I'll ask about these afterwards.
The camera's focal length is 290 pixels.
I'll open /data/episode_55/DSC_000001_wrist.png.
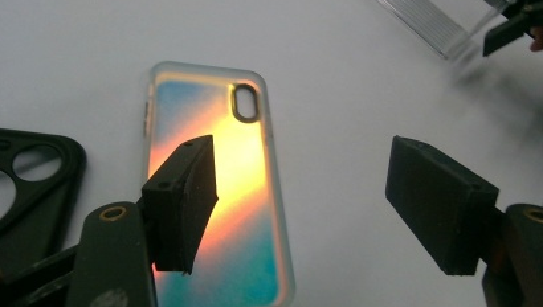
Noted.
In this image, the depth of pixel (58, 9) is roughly 18.4 centimeters.
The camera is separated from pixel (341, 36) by 27.2 centimeters.
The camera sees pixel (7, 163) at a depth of 12.4 centimeters.
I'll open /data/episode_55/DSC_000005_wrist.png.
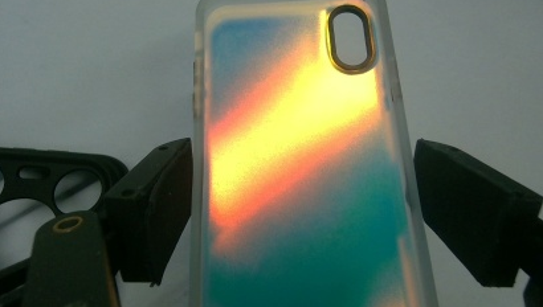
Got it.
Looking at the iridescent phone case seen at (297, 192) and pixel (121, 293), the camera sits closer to the iridescent phone case seen at (297, 192).
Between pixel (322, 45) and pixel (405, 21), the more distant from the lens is pixel (405, 21).
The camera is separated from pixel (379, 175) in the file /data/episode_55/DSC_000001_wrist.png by 20.8 centimeters.
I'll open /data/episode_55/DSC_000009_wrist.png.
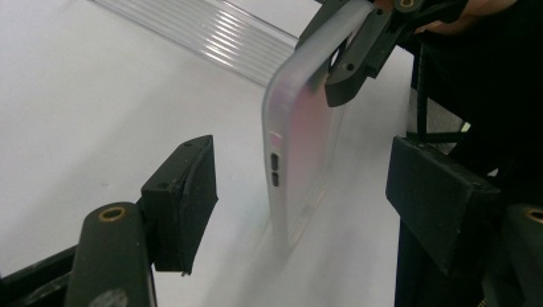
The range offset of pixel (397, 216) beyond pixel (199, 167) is 20.4 centimeters.
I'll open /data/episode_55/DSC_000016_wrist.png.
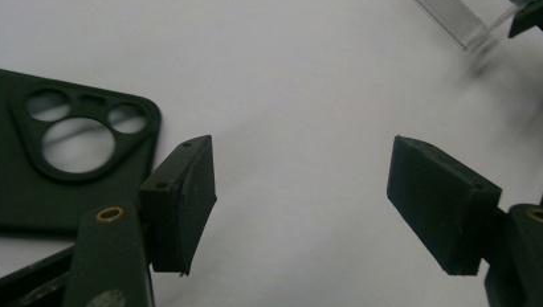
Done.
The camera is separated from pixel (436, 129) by 25.8 centimeters.
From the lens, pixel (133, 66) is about 17.7 centimeters away.
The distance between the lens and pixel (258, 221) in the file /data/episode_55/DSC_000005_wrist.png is 8.5 centimeters.
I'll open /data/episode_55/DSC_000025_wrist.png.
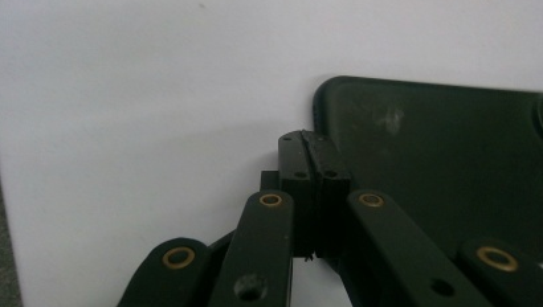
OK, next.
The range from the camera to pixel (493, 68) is 14.9 centimeters.
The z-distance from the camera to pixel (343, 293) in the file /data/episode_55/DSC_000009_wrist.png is 23.0 centimeters.
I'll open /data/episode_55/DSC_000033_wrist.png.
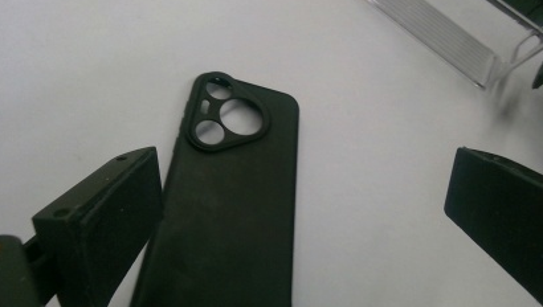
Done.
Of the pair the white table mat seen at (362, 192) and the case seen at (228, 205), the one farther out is the white table mat.
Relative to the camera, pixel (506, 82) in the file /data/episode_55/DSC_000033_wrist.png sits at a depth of 34.4 centimeters.
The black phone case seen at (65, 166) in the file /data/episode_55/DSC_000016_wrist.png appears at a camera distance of 13.8 centimeters.
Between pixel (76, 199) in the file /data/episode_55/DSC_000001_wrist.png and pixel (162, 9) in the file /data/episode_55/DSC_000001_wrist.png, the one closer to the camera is pixel (76, 199) in the file /data/episode_55/DSC_000001_wrist.png.
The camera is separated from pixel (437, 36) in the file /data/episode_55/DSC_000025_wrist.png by 14.6 centimeters.
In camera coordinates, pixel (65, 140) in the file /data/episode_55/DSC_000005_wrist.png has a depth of 13.2 centimeters.
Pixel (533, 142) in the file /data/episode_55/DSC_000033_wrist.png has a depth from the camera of 30.5 centimeters.
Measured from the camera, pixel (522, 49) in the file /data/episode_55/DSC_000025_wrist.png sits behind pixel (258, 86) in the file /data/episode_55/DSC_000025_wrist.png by 3.5 centimeters.
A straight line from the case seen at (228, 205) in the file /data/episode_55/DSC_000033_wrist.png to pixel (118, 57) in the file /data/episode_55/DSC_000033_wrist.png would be 13.0 centimeters long.
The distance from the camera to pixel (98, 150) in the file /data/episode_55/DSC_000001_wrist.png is 15.2 centimeters.
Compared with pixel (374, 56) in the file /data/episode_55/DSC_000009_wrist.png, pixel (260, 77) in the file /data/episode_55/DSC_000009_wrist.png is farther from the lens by 19.2 centimeters.
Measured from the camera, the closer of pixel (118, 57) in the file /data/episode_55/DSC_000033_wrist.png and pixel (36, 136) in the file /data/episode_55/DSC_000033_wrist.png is pixel (36, 136) in the file /data/episode_55/DSC_000033_wrist.png.
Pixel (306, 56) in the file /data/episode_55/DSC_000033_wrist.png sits 25.7 centimeters from the camera.
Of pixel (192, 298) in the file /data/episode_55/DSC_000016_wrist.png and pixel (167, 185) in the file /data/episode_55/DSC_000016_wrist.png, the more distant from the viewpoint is pixel (192, 298) in the file /data/episode_55/DSC_000016_wrist.png.
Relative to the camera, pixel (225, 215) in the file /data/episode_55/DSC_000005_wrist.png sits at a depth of 8.5 centimeters.
